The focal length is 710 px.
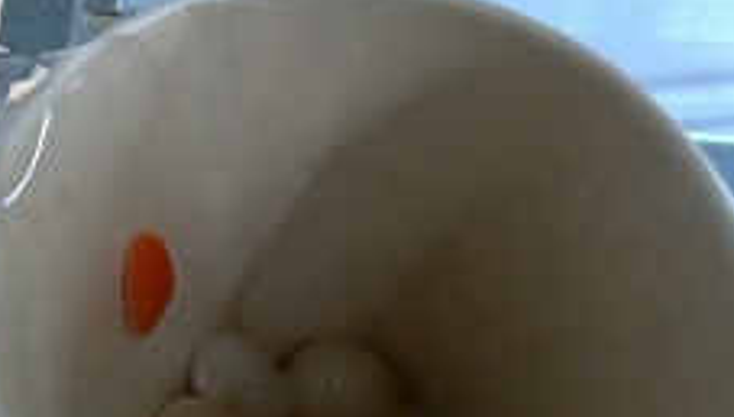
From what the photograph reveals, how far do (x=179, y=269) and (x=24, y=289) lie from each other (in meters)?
0.05

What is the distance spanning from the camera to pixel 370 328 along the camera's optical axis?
0.489 feet

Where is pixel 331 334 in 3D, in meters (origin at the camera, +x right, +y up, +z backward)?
(-0.008, -0.027, -0.151)

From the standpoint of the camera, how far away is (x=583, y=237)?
0.10 metres

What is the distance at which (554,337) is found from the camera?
103 mm

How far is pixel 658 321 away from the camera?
8.7 centimetres

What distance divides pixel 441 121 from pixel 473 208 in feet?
0.05

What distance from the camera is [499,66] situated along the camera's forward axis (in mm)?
98

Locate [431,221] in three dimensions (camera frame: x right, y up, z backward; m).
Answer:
(0.011, -0.002, -0.123)

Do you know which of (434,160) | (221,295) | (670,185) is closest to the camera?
(670,185)

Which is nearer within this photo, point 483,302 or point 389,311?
point 483,302

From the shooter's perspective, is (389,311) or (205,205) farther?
(389,311)

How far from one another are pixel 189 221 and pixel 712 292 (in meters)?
0.07

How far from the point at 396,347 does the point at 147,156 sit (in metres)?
0.07

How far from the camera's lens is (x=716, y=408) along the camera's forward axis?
0.244 ft

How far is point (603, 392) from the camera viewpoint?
0.09 metres

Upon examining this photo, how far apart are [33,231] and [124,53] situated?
2.5 centimetres

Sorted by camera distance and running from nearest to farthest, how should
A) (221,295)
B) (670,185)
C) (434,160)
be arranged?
1. (670,185)
2. (434,160)
3. (221,295)

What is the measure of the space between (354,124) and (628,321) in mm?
48

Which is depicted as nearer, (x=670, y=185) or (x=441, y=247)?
(x=670, y=185)

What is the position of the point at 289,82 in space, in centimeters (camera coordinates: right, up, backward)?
(-1.1, 1.8, -10.2)

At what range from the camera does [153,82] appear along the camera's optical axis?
90 mm

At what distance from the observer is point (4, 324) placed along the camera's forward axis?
0.218 ft
